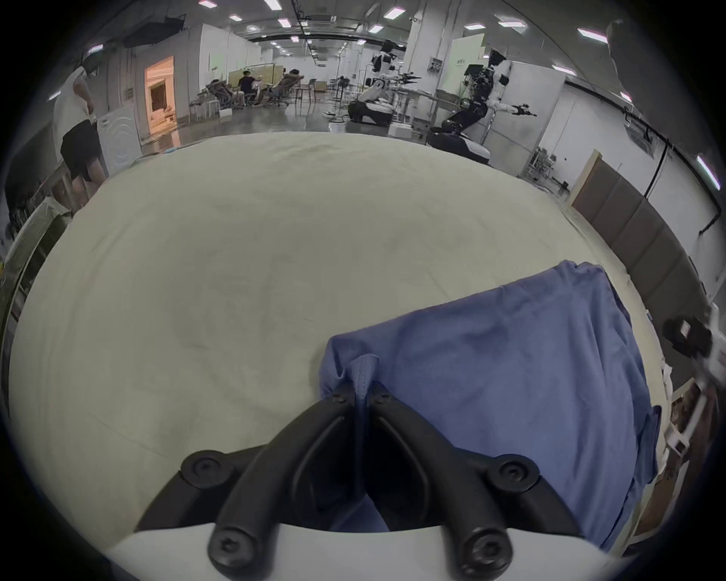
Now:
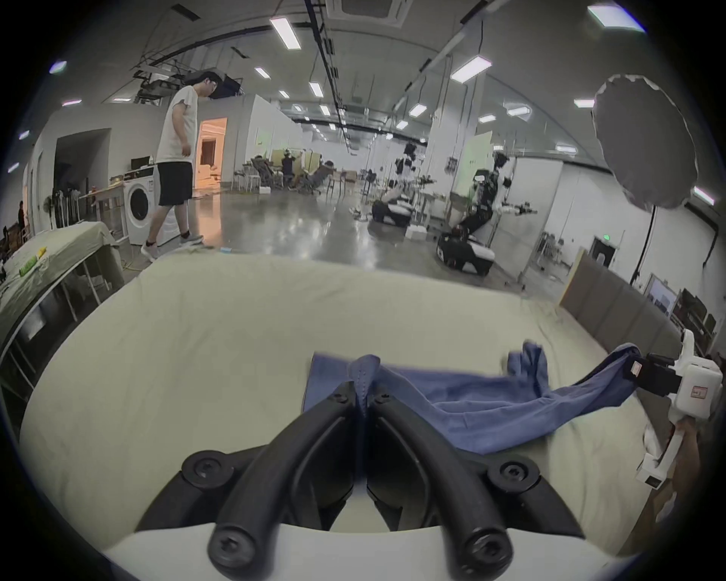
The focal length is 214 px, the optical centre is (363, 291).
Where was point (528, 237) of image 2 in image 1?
[526, 141]
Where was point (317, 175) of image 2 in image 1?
[283, 86]
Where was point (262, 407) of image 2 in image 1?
[179, 318]
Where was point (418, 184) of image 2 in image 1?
[399, 83]
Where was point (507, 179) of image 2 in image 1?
[504, 77]
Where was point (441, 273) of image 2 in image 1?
hidden
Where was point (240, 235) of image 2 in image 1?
hidden
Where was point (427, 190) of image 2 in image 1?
[411, 87]
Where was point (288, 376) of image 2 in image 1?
[233, 248]
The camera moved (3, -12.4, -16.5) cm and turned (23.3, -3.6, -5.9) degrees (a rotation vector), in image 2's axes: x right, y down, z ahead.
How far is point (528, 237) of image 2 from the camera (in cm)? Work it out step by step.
Match in image 1: (526, 141)
Lens distortion: too large to triangulate
Estimated depth ≈ 223.3 cm
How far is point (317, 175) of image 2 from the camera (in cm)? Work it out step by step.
Match in image 1: (283, 86)
Lens distortion: too large to triangulate
Estimated depth ≈ 541.0 cm
